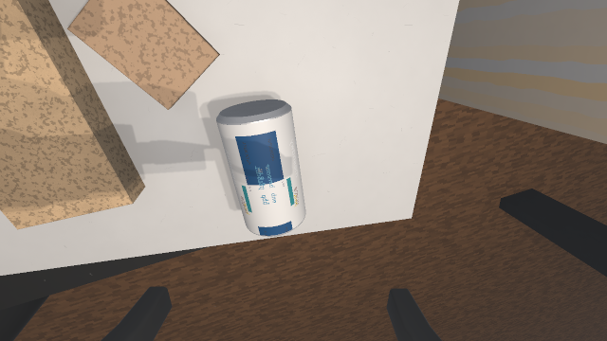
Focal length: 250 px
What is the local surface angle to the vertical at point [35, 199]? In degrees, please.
90
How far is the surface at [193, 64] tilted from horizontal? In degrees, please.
0
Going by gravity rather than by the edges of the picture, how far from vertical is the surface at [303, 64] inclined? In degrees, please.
90
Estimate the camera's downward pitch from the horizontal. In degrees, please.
62
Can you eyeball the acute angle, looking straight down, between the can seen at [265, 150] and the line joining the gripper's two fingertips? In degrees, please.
83
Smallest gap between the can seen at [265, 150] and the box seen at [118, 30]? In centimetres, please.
3.4
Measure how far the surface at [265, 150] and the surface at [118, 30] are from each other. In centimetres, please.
14.5
